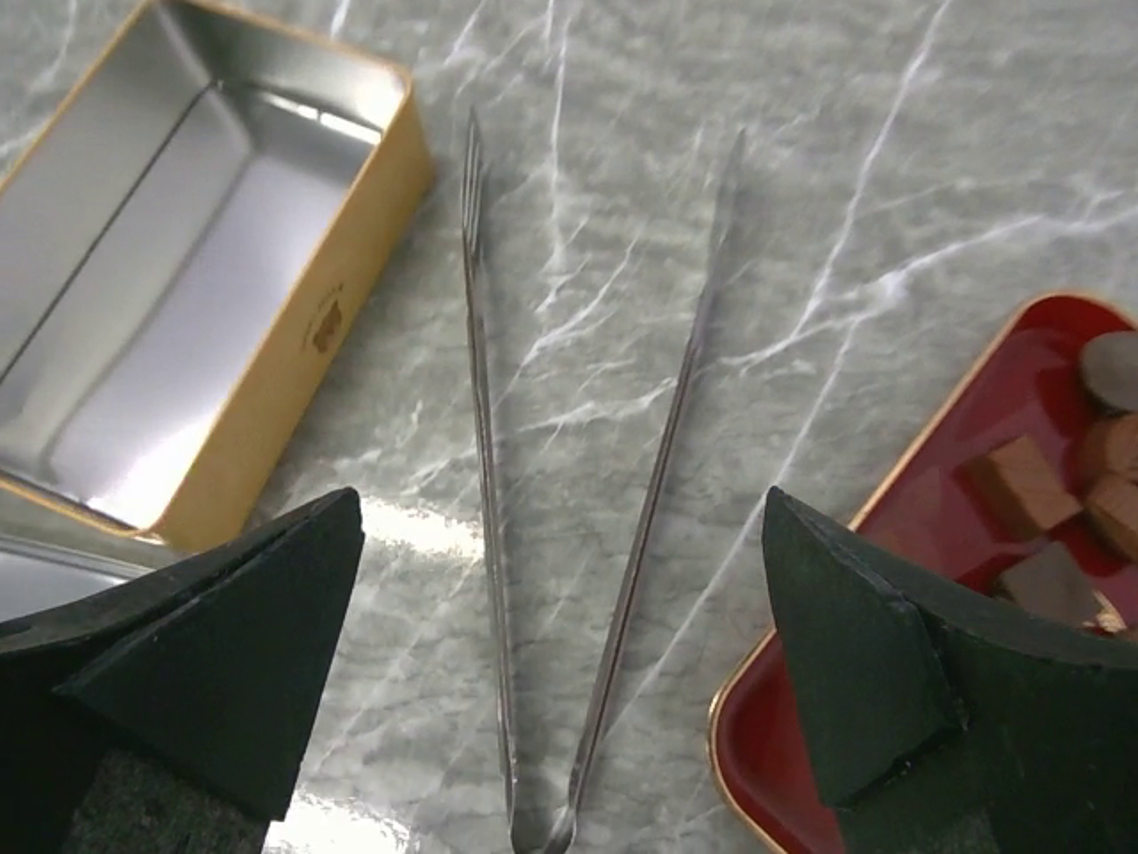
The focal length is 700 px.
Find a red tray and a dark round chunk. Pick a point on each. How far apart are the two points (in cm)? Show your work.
Red tray: pixel (1021, 390), depth ≈ 27.8 cm
Dark round chunk: pixel (1108, 360), depth ≈ 25.8 cm
Offset across the image ≈ 2.3 cm
Depth offset = 27.8 − 25.8 = 2.0 cm
Straight-line distance = √(offset across the image² + depth offset²) = √(2.3² + 2.0²) = 3.0 cm
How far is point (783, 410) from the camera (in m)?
0.276
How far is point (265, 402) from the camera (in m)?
0.239
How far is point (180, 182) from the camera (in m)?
0.296
